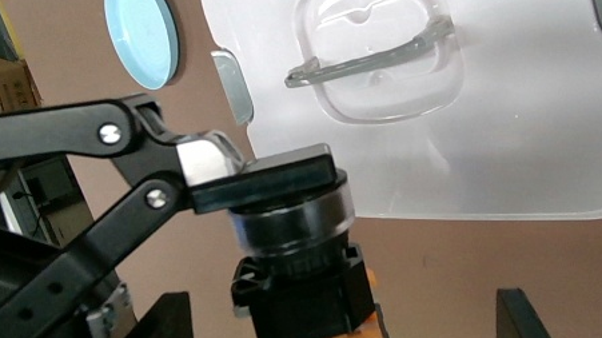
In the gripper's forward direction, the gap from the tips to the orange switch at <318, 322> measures 0.3 inches.
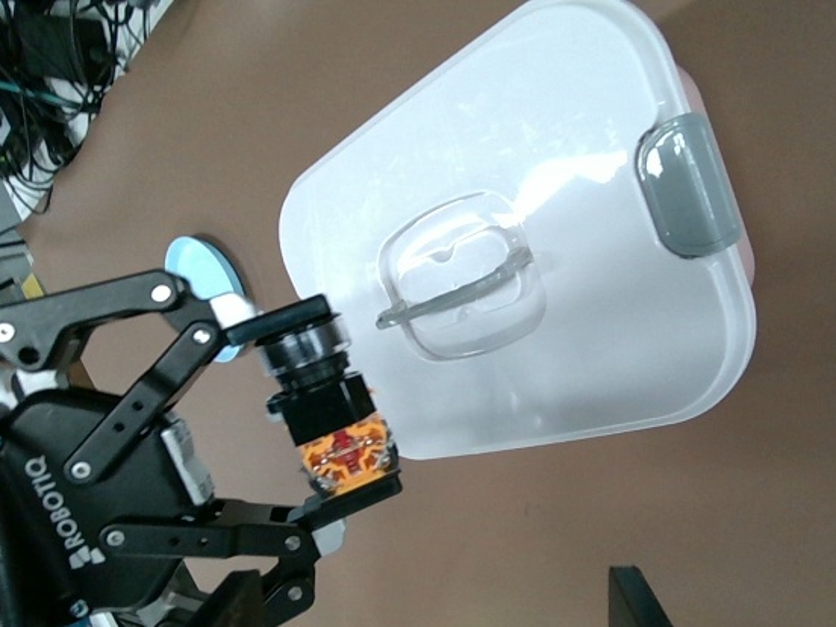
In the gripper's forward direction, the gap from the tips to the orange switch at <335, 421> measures 2.3 inches.
